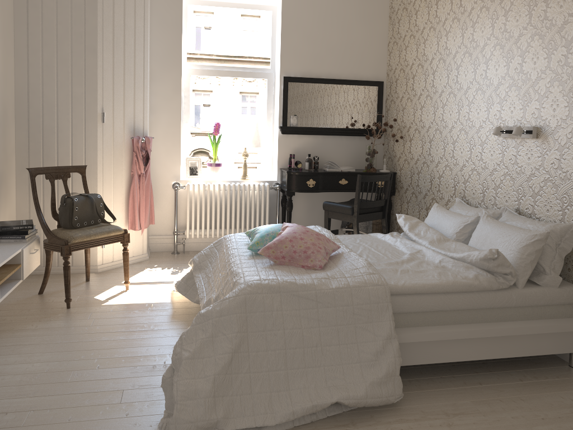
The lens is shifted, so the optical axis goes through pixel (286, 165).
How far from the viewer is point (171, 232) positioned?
15.7 feet

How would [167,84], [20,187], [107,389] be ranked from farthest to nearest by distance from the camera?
[167,84] → [20,187] → [107,389]

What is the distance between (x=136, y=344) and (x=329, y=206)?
6.77 feet

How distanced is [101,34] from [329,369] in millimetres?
3125

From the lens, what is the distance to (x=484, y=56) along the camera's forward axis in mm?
3450

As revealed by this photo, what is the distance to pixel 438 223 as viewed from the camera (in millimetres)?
3365

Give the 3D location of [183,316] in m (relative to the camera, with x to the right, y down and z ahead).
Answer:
(-0.66, 0.97, 3.16)

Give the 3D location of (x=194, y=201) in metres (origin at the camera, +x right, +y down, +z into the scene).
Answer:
(-0.87, 0.34, 4.65)

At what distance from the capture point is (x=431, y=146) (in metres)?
4.17

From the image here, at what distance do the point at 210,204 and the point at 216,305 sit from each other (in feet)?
8.90

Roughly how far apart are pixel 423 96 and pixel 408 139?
0.46m

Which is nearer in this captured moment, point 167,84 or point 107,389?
point 107,389

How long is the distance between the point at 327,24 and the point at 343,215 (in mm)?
1991

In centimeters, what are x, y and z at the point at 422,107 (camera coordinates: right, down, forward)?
(120, -51, 434)

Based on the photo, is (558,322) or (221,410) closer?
(221,410)

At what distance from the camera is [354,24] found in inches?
197

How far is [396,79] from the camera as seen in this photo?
4880 mm

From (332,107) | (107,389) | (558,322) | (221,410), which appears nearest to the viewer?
(221,410)

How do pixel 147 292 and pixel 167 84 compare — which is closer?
pixel 147 292

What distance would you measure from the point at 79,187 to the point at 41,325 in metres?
1.30

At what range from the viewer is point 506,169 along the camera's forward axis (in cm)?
320

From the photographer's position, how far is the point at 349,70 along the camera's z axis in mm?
5033

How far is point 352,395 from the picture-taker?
2.04 meters
